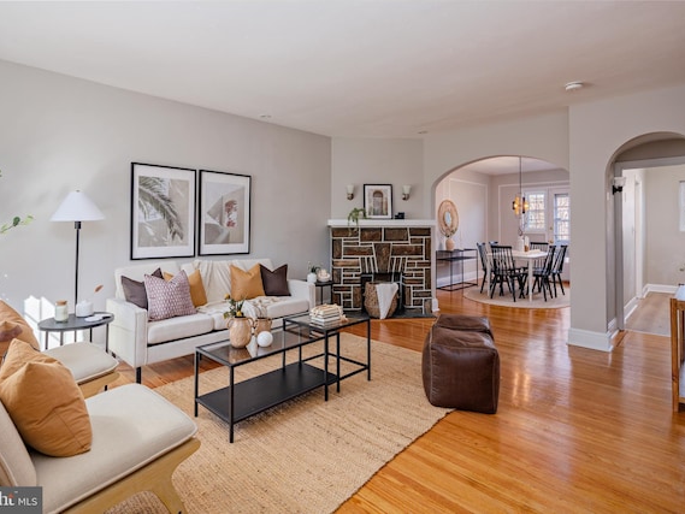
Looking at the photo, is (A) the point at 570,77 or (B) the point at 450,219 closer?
(A) the point at 570,77

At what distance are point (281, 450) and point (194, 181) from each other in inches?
124

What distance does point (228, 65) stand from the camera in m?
3.21

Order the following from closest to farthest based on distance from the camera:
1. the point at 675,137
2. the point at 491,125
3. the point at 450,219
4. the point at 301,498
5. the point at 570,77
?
1. the point at 301,498
2. the point at 570,77
3. the point at 675,137
4. the point at 491,125
5. the point at 450,219

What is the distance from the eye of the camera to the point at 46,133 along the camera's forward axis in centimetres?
335

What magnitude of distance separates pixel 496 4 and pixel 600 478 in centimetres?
273

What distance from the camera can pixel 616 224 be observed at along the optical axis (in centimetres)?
452

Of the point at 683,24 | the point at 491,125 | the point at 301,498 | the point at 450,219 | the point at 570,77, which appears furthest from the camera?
the point at 450,219

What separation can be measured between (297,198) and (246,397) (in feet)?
11.0

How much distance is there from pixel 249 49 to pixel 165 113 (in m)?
1.64

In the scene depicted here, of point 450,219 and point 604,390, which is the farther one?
point 450,219

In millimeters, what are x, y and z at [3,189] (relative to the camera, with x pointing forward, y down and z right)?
(3154, -554, -2789)

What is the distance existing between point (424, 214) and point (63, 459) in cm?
524

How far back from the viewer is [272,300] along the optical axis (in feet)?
13.8

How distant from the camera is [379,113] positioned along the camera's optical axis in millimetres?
4591

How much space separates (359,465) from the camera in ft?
6.74

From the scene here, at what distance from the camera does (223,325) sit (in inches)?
142

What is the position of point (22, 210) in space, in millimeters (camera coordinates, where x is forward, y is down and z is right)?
(3245, -397, -2708)

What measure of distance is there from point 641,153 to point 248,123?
4.66 metres

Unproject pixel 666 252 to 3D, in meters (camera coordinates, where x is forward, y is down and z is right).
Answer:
(6.88, -0.09, 5.85)

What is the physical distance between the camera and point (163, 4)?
7.62 feet

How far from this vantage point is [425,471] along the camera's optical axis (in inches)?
79.1
